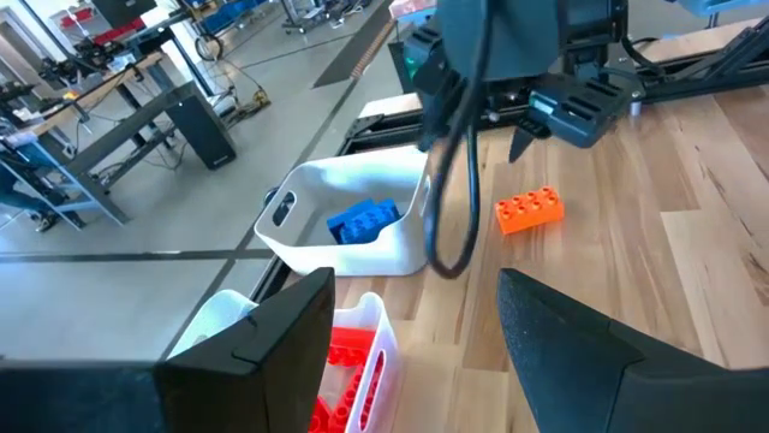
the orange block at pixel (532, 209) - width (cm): 3.4
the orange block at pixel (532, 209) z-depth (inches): 15.7
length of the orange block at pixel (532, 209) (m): 0.065
